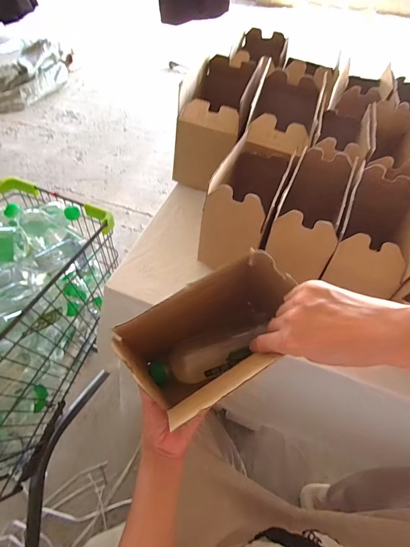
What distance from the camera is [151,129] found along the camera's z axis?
2360 mm

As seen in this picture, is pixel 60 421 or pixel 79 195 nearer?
pixel 60 421

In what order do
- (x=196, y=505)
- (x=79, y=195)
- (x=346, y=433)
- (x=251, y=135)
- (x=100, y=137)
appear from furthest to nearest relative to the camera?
1. (x=100, y=137)
2. (x=79, y=195)
3. (x=346, y=433)
4. (x=251, y=135)
5. (x=196, y=505)

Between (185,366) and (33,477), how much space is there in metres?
0.496

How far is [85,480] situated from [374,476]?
861 mm

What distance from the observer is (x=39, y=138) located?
2247 mm

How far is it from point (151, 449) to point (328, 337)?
0.309 metres

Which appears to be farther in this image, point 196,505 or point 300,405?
point 300,405

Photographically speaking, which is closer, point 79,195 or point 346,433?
point 346,433

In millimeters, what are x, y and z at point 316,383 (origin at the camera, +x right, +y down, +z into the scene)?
(368, 363, 1053)

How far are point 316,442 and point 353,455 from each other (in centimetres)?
11.8

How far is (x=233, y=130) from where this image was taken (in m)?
0.633

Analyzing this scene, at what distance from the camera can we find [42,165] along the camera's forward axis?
2039 mm

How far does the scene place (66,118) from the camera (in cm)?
241.6

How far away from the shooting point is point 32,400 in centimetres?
63.7

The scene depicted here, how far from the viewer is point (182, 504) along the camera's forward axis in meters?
0.534

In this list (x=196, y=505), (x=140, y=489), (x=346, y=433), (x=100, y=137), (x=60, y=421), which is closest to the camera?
(x=140, y=489)

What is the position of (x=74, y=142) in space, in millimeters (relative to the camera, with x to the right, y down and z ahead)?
(-900, -907, 2206)

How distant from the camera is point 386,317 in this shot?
28.2 centimetres

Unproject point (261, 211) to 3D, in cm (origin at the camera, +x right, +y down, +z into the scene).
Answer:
(8.5, -9.4, 48.5)

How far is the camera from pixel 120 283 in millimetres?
594

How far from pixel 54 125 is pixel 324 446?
2.591 metres

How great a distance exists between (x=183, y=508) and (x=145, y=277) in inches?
15.68
